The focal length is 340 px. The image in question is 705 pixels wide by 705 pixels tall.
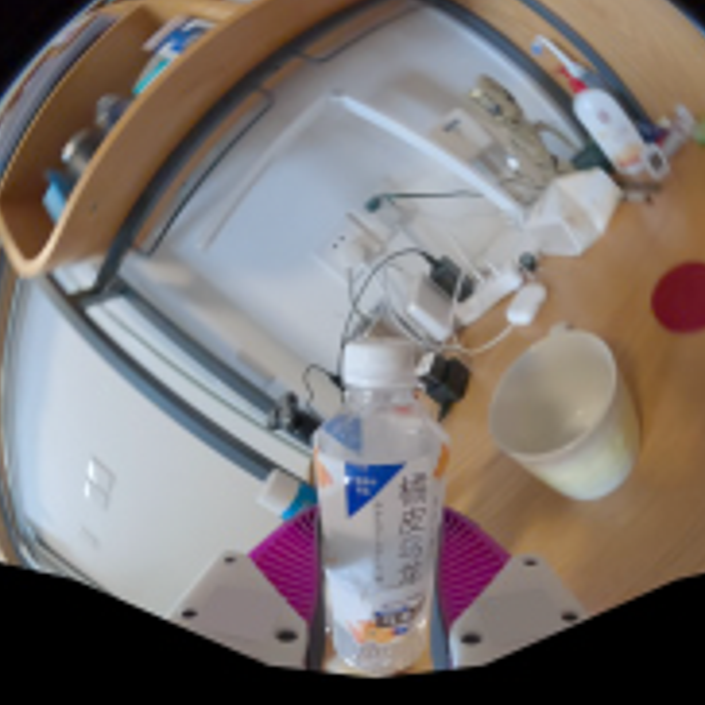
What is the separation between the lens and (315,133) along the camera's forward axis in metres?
0.484

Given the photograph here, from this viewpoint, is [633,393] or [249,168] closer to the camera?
[633,393]

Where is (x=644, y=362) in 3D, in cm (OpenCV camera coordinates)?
(23.3, 0.4, 19.4)

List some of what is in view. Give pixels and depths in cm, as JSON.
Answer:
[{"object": "white cup", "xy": [567, 412], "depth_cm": 21.6}]

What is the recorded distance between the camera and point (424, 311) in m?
0.448

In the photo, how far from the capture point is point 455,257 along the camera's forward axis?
54.9cm

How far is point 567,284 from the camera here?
0.340 m

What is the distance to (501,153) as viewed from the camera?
1.603 ft

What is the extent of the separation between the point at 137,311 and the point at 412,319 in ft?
1.541

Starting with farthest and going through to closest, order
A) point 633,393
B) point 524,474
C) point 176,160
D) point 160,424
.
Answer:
1. point 160,424
2. point 176,160
3. point 524,474
4. point 633,393

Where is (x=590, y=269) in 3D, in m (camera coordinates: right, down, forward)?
(0.277, -0.103, 0.317)

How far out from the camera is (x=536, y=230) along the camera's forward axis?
39.5 cm

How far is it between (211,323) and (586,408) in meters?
0.567

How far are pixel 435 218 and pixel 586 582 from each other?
551mm

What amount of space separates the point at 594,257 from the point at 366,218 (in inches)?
14.02

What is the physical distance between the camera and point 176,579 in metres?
0.758

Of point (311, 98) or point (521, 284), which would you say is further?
point (311, 98)

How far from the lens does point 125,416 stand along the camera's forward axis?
2.020 ft
